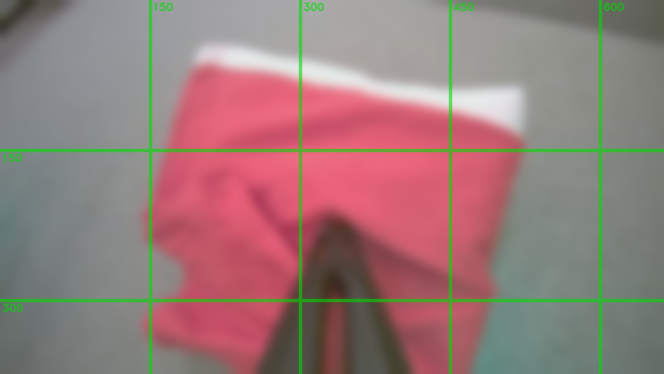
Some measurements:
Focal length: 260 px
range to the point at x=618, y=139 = 0.135 m.
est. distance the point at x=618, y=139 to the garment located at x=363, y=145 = 0.150 m.
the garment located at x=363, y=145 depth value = 0.108 m.
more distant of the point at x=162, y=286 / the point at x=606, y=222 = The point at x=162, y=286.
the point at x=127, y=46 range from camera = 0.262 m.
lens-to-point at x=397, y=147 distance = 0.106 m.
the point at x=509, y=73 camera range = 0.164 m.
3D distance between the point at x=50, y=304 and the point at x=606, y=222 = 0.341 m.
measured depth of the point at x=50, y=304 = 0.168 m.
